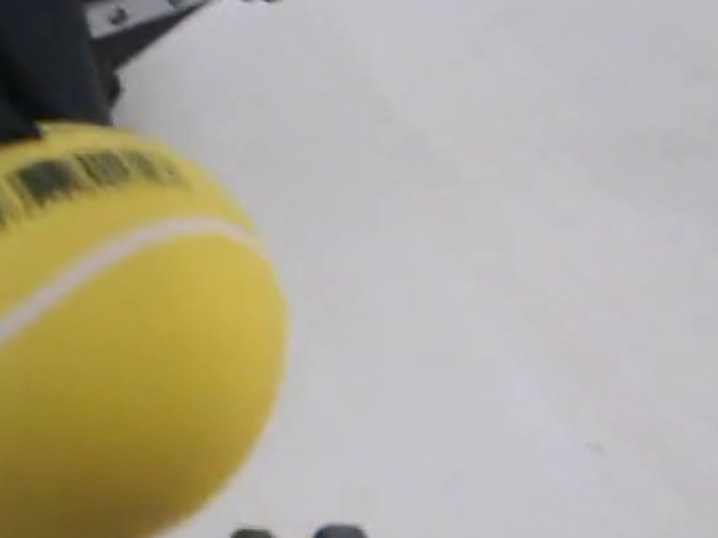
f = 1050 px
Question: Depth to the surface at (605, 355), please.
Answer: 0.426 metres.

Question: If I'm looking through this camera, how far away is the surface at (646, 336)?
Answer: 0.430 metres.

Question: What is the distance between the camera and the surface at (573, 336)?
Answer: 0.439 metres.

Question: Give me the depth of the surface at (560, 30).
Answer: 0.658 metres.

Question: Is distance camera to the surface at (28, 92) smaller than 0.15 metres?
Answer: No.

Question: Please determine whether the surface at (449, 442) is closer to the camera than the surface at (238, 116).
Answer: Yes.

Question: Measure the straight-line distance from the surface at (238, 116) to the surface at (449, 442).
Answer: 0.331 metres.

